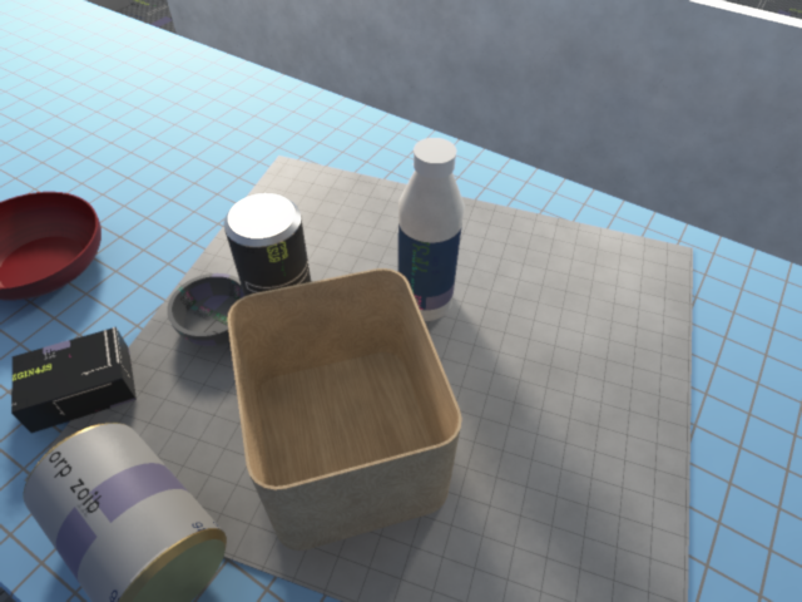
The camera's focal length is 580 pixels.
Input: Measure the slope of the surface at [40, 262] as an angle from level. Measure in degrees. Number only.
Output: 0
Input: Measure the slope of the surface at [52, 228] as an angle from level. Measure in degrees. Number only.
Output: 32
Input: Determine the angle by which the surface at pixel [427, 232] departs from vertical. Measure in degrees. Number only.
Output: 0
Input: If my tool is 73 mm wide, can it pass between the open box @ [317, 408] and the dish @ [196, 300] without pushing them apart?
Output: nope
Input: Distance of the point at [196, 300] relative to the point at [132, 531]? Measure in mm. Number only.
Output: 235
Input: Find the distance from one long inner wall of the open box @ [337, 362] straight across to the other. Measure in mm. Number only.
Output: 121
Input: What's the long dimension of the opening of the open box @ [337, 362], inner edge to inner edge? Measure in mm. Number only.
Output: 138
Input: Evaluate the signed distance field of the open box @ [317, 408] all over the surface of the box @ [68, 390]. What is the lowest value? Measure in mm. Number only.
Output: 93
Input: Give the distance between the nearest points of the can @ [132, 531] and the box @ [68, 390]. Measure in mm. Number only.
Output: 50
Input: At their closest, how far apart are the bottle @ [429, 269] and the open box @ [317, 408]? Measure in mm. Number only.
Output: 41
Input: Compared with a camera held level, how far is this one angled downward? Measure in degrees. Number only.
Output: 50
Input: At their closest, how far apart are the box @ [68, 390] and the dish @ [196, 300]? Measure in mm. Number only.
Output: 39
